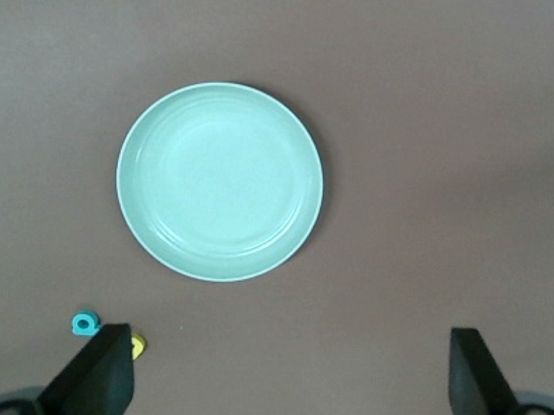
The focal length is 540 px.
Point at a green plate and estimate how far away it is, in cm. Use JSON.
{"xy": [218, 168], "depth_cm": 54.4}
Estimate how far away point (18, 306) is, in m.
0.57
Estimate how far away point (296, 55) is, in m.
0.53
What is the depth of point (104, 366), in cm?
12.8
